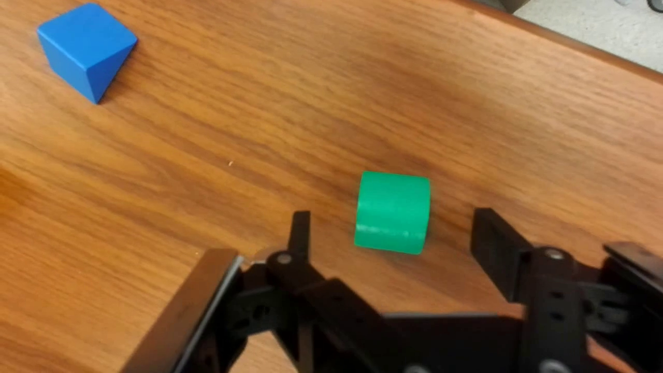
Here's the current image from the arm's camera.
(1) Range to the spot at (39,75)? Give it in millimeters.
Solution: Approximately 197 mm
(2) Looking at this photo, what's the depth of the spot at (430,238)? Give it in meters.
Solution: Approximately 0.180 m
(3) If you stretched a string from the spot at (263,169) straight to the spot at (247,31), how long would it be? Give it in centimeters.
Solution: Approximately 6.5 cm
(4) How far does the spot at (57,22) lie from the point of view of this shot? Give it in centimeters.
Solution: Approximately 17.6 cm
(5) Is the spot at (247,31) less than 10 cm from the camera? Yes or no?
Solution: No
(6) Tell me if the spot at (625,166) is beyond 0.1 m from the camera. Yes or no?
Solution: Yes
